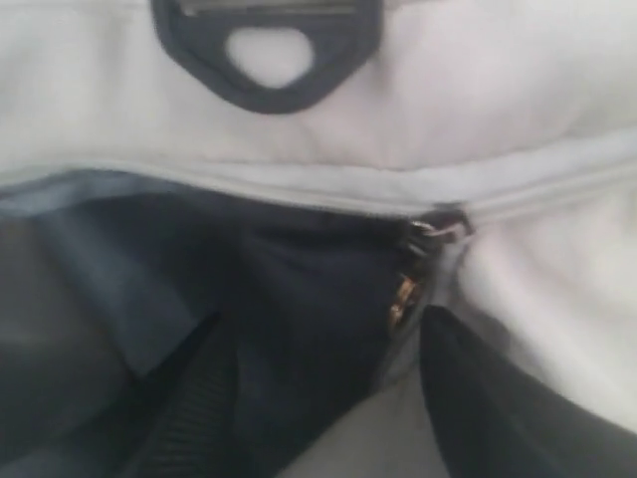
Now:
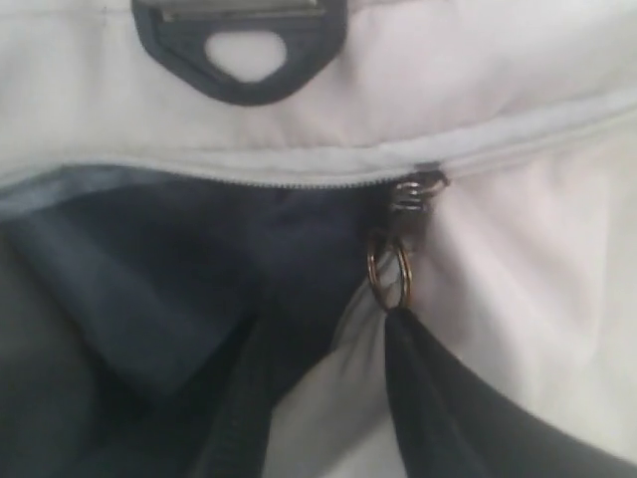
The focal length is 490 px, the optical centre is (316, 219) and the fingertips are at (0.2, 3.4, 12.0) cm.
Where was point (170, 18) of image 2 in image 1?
[193, 12]
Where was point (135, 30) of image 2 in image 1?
[153, 25]
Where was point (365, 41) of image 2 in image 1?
[405, 43]
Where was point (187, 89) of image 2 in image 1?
[205, 92]
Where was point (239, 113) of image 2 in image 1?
[260, 122]
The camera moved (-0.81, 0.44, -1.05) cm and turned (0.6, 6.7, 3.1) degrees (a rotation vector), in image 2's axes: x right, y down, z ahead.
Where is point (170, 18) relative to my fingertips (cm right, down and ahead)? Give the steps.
Match in image 1: (193, 12)
Lens distortion: small
Corrected for the turn = (193, 12) rotated by (-0.6, -6.7, -3.1) degrees = (119, 19)
Disparity in x = 119 − 170 = -51 px
Pixels from centre = 119 − 316 = -197 px
Depth = (focal length × move right − pixels from centre × move ahead) ÷ disparity = (490 × (-0.81) − (-197) × (-1.05)) ÷ (-51) = (-396.9 − 206.85) ÷ (-51) = -603.75 ÷ (-51) = 11.8 cm
Right of the camera = (x − centre x) × depth ÷ focal length = (170 − 316) × 11.8 ÷ 490 = -3.5 cm
Down from the camera = (y − centre y) × depth ÷ focal length = (18 − 219) × 11.8 ÷ 490 = -4.8 cm
From the fingertips = (right, down, depth) − fingertips = (-3.5, -4.8, 11.8) − (0.2, 3.4, 12.0) = (-3.7, -8.2, -0.2) cm
Between the fingers? no
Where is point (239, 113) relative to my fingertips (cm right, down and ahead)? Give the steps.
Match in image 1: (260, 122)
Lens distortion: small
Corrected for the turn = (260, 122) rotated by (-0.6, -6.7, -3.1) degrees = (196, 130)
Disparity in x = 196 − 239 = -43 px
Pixels from centre = 196 − 316 = -120 px
Depth = (focal length × move right − pixels from centre × move ahead) ÷ disparity = (490 × (-0.81) − (-120) × (-1.05)) ÷ (-43) = (-396.9 − 126) ÷ (-43) = -522.9 ÷ (-43) = 12.2 cm
Right of the camera = (x − centre x) × depth ÷ focal length = (239 − 316) × 12.2 ÷ 490 = -1.9 cm
Down from the camera = (y − centre y) × depth ÷ focal length = (113 − 219) × 12.2 ÷ 490 = -2.6 cm
From the fingertips = (right, down, depth) − fingertips = (-1.9, -2.6, 12.2) − (0.2, 3.4, 12.0) = (-2.1, -6.0, 0.2) cm
Between the fingers? no
